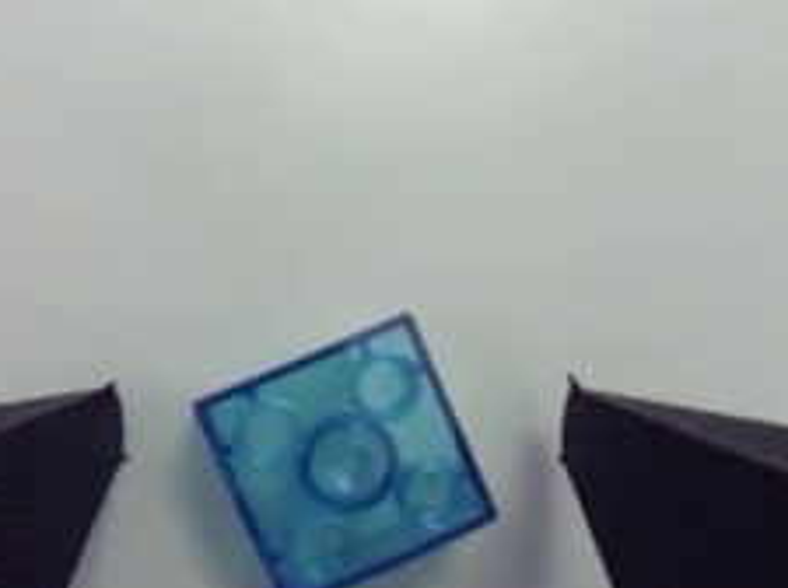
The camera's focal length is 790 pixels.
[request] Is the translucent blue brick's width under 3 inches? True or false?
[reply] True.
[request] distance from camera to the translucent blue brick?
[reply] Close to 3.9 inches.
